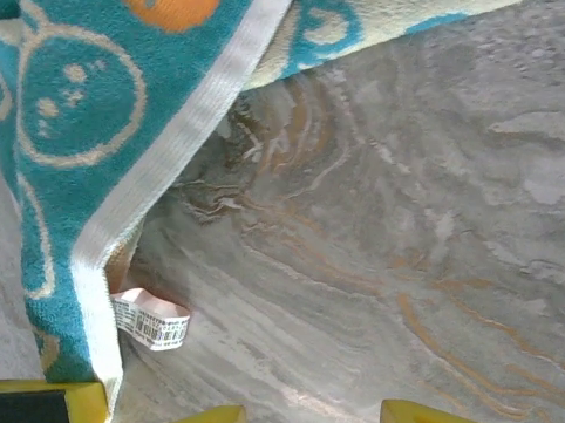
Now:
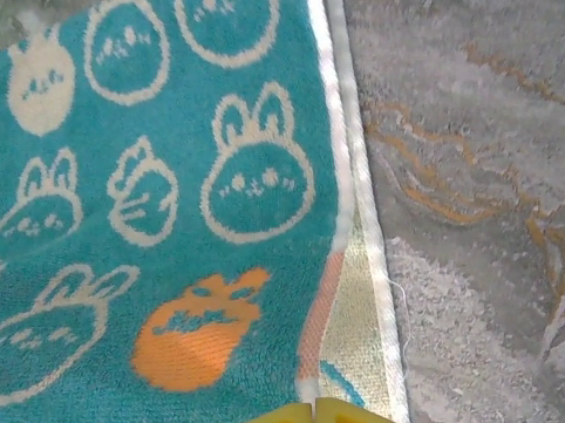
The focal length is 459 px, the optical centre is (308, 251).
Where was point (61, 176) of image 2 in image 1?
out of view
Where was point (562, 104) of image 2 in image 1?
out of view
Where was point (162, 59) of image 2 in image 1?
out of view
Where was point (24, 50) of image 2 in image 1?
out of view
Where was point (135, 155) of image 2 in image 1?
out of view
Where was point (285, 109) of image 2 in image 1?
out of view
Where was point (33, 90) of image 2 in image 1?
out of view
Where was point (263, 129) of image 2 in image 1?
out of view
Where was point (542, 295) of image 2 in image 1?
out of view
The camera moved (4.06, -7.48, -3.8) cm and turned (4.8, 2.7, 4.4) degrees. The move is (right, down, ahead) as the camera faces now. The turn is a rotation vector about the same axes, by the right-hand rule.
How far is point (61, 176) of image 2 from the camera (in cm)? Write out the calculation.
In image 1: out of view, so can't triangulate
Depth ≈ 23.1 cm
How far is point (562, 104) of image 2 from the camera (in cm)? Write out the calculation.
In image 1: out of view, so can't triangulate
Depth ≈ 14.9 cm
